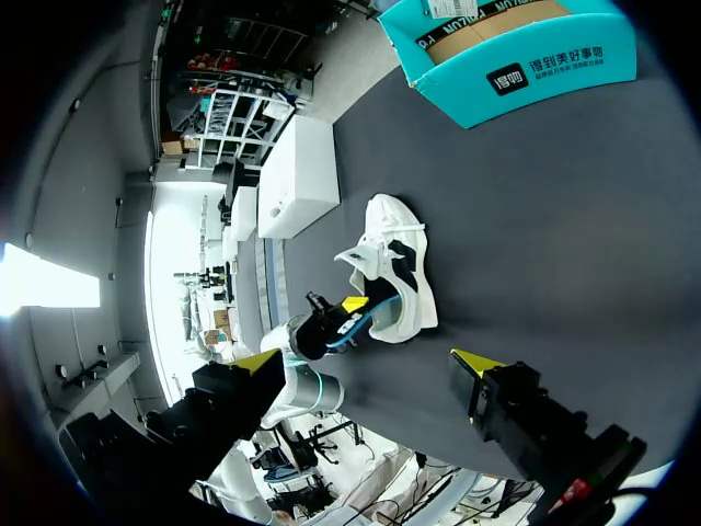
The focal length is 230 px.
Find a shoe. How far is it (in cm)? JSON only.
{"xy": [388, 254], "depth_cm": 39.1}
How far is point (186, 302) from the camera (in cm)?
128.0
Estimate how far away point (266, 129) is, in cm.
355.2
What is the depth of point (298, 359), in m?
0.46
